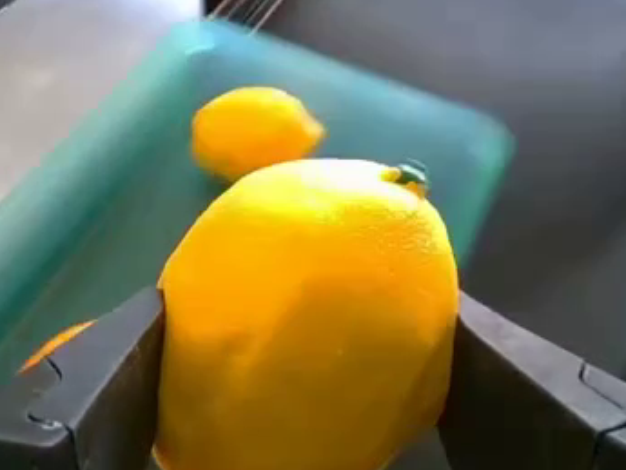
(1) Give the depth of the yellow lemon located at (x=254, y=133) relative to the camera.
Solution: ~11.8 inches
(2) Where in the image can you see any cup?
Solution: This photo doesn't show any cup.
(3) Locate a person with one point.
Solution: I can't tell, because I don't see any person.
